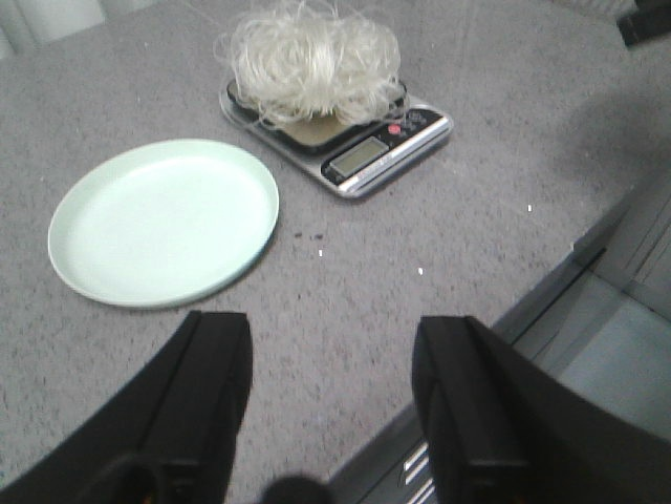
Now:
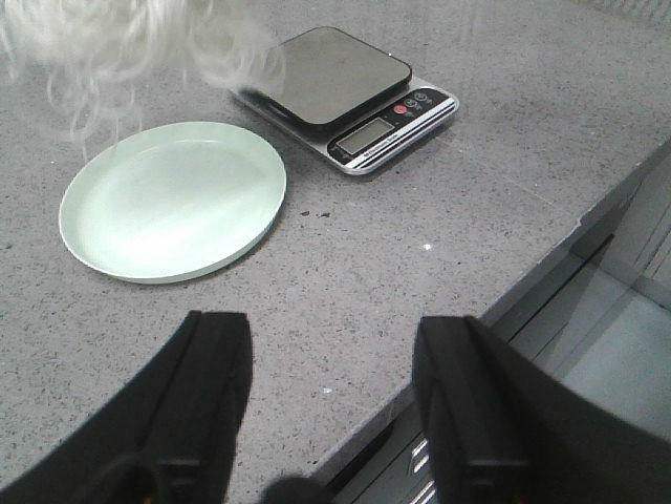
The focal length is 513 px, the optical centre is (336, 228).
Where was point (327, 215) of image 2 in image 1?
[320, 237]
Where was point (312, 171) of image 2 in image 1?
[306, 192]
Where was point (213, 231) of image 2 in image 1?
[205, 253]
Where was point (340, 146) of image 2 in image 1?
[333, 167]
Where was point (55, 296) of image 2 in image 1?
[43, 320]
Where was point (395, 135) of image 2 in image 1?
[389, 156]
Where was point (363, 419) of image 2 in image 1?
[354, 451]
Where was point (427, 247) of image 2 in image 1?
[420, 271]
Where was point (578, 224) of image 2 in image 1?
[571, 248]
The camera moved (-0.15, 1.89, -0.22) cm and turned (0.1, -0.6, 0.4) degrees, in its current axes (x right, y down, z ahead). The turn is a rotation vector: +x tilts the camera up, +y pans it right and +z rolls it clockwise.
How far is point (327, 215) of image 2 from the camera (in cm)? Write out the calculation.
Same point in image 1: (320, 237)
Lens distortion: small
Corrected for the turn = (320, 237) rotated by (-0.1, 0.6, -0.4) degrees = (325, 238)
Disparity in y = 238 - 215 = 23 px
Pixels from centre = 238 - 228 = 10 px
Depth = (focal length * move down - pixels from centre * move ahead) / disparity = (513 * 1.89 - 10 * (-0.22)) / 23 = (969.57 - (-2.2)) / 23 = 971.77 / 23 = 42.3 cm
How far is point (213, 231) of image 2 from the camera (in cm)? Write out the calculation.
Same point in image 1: (205, 253)
Lens distortion: small
Corrected for the turn = (205, 253) rotated by (-0.1, 0.6, -0.4) degrees = (211, 255)
Disparity in y = 255 - 231 = 24 px
Pixels from centre = 255 - 228 = 27 px
Depth = (focal length * move down - pixels from centre * move ahead) / disparity = (513 * 1.89 - 27 * (-0.22)) / 24 = (969.57 - (-5.94)) / 24 = 975.51 / 24 = 40.6 cm
